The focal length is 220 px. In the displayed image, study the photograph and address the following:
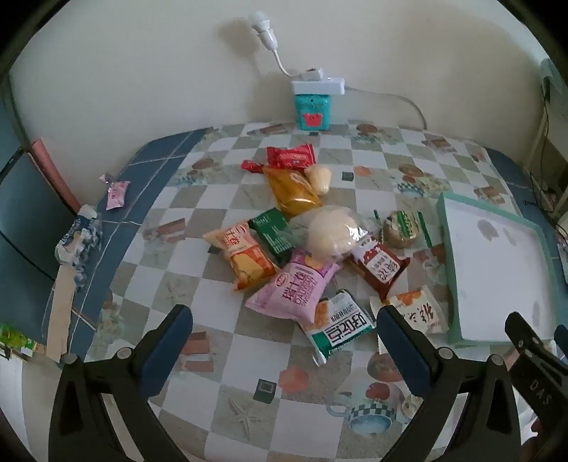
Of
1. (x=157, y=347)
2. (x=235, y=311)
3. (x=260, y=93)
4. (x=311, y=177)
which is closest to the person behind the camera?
(x=157, y=347)

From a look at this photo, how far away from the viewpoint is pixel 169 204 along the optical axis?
1.208ft

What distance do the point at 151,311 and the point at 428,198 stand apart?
45.9 cm

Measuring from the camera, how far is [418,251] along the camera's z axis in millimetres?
252

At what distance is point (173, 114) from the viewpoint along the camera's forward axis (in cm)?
51.7

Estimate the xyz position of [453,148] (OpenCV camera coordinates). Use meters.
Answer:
(0.422, -0.238, 0.378)

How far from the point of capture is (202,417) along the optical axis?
168mm

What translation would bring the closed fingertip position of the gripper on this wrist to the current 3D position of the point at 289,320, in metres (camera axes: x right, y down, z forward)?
(0.007, 0.048, 0.097)

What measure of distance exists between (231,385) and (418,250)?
0.923 feet

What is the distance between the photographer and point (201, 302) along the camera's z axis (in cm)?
25.1

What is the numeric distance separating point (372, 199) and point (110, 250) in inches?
18.82

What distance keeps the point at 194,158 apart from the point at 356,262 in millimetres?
422

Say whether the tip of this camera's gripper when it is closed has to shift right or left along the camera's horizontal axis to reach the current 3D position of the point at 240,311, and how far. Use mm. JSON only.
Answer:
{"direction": "left", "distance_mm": 48}

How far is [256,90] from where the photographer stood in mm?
447

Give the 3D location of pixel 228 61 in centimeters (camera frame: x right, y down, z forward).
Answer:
(-13.4, -44.8, 38.2)

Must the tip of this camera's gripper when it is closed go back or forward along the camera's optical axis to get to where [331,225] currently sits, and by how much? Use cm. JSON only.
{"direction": "forward", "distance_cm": 9.2}

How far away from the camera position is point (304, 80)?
36.8 cm

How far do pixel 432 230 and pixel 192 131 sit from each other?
0.649 m

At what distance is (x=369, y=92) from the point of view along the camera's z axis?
400mm

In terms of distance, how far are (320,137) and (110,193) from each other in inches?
19.68

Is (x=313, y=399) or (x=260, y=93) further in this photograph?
(x=260, y=93)

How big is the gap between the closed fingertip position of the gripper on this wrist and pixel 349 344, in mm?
123

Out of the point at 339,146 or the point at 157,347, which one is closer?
the point at 157,347

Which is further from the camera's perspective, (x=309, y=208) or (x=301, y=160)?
(x=301, y=160)

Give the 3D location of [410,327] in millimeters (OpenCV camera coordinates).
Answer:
(55, 36, 78)

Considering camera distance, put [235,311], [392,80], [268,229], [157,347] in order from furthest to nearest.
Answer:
[392,80] → [268,229] → [235,311] → [157,347]

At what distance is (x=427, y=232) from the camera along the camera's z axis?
26.6 centimetres
